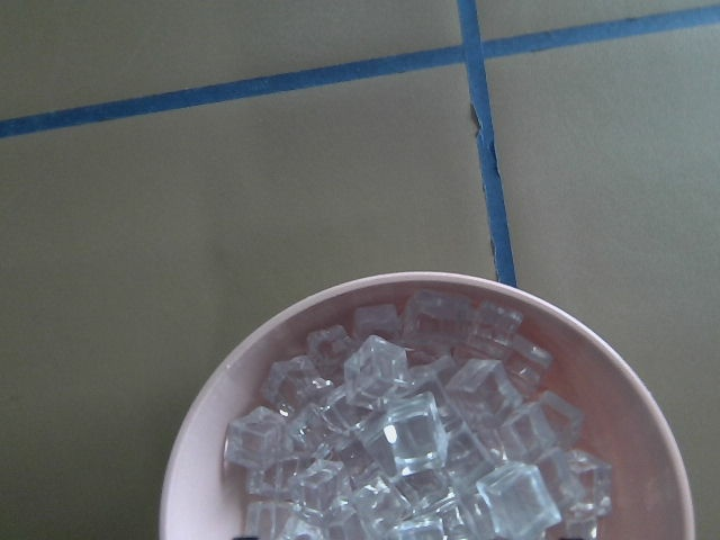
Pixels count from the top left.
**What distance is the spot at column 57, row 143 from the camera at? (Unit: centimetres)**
30.2 centimetres.

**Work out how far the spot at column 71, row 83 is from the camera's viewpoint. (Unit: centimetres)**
30.2 centimetres.

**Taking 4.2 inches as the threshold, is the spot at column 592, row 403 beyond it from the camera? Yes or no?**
Yes.

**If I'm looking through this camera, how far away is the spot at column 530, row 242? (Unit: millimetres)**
294 millimetres.

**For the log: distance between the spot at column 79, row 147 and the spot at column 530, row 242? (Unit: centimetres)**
26.5 centimetres.

